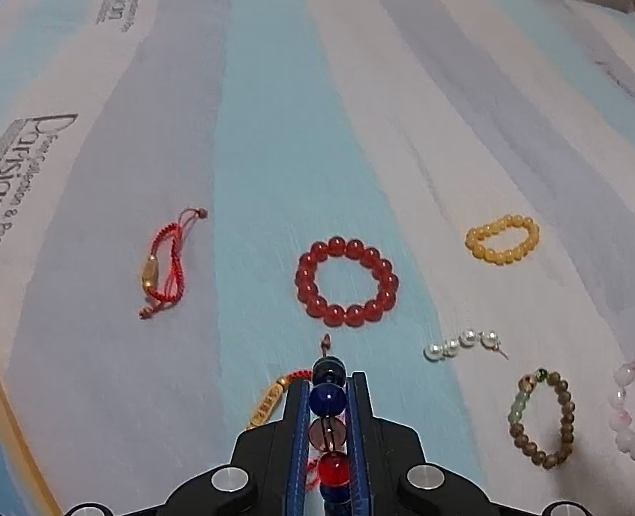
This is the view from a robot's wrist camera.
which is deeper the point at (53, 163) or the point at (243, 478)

The point at (53, 163).

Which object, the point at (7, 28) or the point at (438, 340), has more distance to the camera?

The point at (7, 28).

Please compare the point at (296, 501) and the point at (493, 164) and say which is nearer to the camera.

The point at (296, 501).

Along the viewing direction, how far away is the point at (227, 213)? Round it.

Approximately 37 centimetres.

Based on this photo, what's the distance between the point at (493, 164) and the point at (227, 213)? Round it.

Approximately 28 centimetres.

